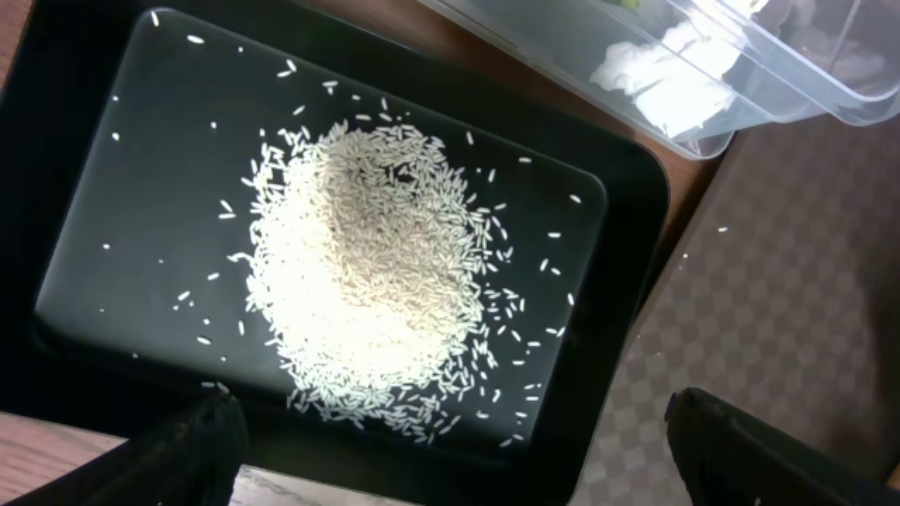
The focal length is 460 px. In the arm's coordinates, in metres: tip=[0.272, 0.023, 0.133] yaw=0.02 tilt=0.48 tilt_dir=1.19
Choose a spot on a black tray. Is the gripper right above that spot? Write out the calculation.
Black tray: pixel (101, 392)
Where the gripper would land: (395, 315)
Offset right in the image ≈ -0.131 m
Offset up in the image ≈ -0.032 m
Image right, in the arm's axes = (cos(yaw), sin(yaw)) = (cos(0.02), sin(0.02)) = (1.000, 0.020)
Image up, in the arm's axes = (-sin(yaw), cos(yaw)) = (-0.020, 1.000)
Move = offset right × image right + offset up × image up = -0.131 × (1.000, 0.020) + (-0.032) × (-0.020, 1.000) = (-0.130, -0.035) m
New position = tip + move = (0.272, 0.023) + (-0.130, -0.035) = (0.142, -0.012) m
Distance to move = √((-0.130)² + (-0.035)²) = 0.135 m
Lined up (within 0.02 m)? 0.135 ≥ 0.02, so no
